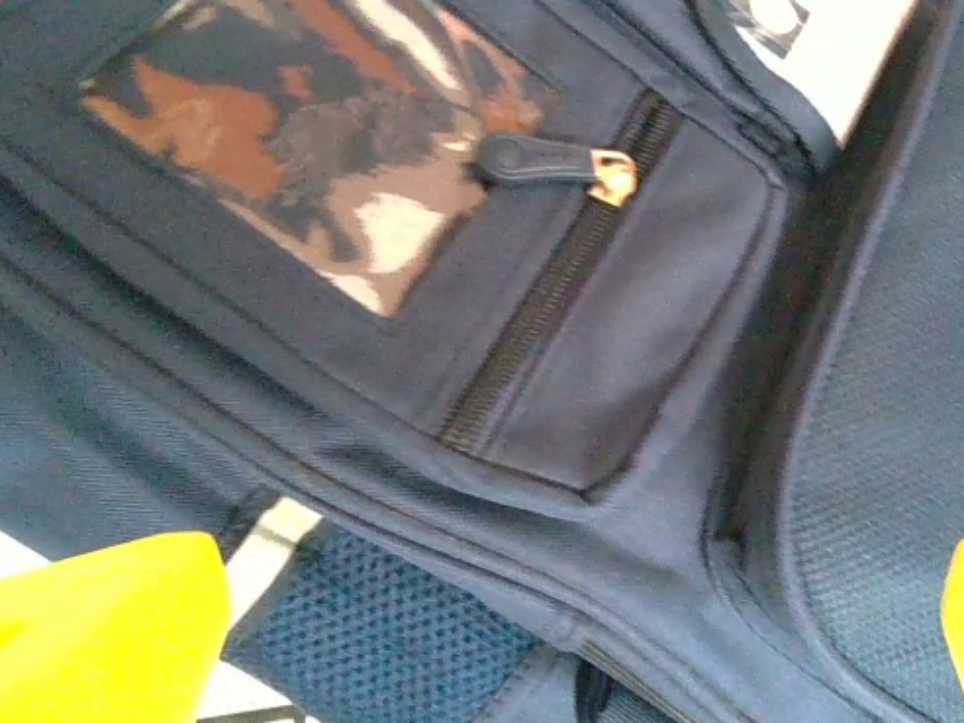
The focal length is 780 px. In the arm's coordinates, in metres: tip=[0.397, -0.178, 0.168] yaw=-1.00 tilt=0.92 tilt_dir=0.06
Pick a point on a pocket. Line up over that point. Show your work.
Pocket: pixel (287, 65)
Spot straight below the gripper: (335, 553)
Gap right in the picture ≈ -0.030 m
Gap up in the picture ≈ 0.105 m
Picture right, in the arm's axes = (cos(yaw), sin(yaw)) = (cos(-1.00), sin(-1.00)) = (0.540, -0.841)
Picture up, in the arm's axes = (-sin(yaw), cos(yaw)) = (0.841, 0.540)
Move = gap right · picture right + gap up · picture up = -0.030 · (0.540, -0.841) + 0.105 · (0.841, 0.540) = (0.072, 0.082) m
New position = tip + move = (0.397, -0.178) + (0.072, 0.082) = (0.469, -0.096) m
Distance to move = √(0.072² + 0.082²) = 0.109 m
Lined up already (within 0.02 m)? 0.109 ≥ 0.02, so no
